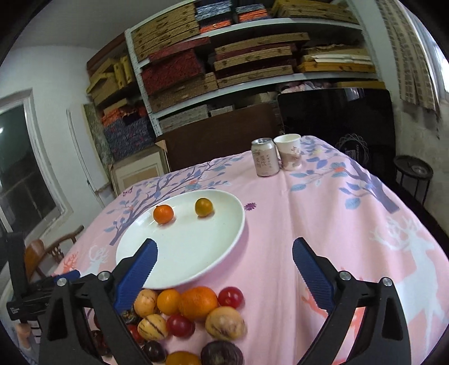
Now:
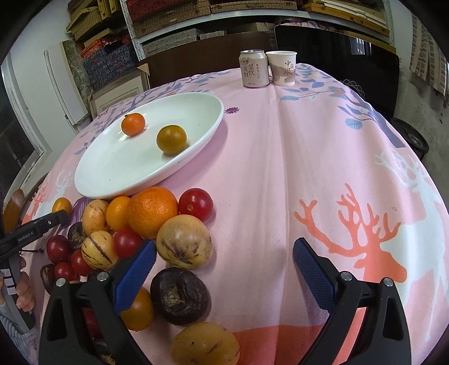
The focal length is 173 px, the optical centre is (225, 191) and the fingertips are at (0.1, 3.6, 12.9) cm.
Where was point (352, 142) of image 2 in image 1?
[350, 225]
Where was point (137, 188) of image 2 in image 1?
[182, 284]
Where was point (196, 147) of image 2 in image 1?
[227, 254]
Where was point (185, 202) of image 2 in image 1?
[223, 297]
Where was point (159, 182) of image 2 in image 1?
[199, 279]
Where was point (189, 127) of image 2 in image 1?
[216, 225]
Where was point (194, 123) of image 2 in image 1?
[220, 222]
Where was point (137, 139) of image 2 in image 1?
[169, 230]
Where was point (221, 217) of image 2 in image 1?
[249, 304]
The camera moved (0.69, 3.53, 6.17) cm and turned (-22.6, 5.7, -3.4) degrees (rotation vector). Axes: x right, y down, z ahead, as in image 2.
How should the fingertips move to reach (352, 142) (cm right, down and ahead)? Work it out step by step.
In image 1: (350, 225)
Lens distortion: too large to triangulate
Depth ≈ 16.7 cm
Right of the camera ≈ 15.8 cm
Down from the camera ≈ -6.1 cm
From the fingertips = (right, down, depth) - fingertips = (15.8, -6.1, 16.7) - (0.1, 3.6, 12.9) = (15.7, -9.7, 3.8) cm
If I closed now, would that point be between the fingertips? no
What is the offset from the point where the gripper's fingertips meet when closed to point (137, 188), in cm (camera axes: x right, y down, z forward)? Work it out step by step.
In image 1: (182, 284)
Lens distortion: too large to triangulate
Depth ≈ 15.1 cm
Right of the camera ≈ -8.5 cm
Down from the camera ≈ -0.3 cm
From the fingertips = (right, down, depth) - fingertips = (-8.5, -0.3, 15.1) - (0.1, 3.6, 12.9) = (-8.6, -3.9, 2.2) cm
If I closed now, would that point be between the fingertips? no
